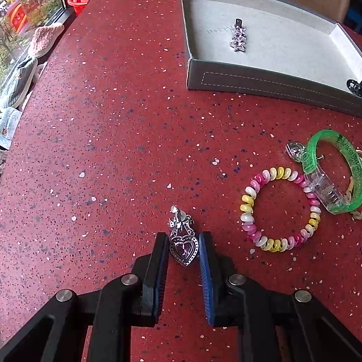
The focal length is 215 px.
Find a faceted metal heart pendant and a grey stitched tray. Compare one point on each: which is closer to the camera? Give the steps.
Faceted metal heart pendant: at (184, 249), depth ≈ 13.1 cm
Grey stitched tray: at (252, 81), depth ≈ 16.3 cm
Compare the depths: 13.1 < 16.3
Closer to the camera: faceted metal heart pendant
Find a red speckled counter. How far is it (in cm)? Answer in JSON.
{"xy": [113, 154], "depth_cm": 15.1}
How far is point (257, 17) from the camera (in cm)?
23.5
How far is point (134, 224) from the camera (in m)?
0.139
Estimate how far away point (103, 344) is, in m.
0.044
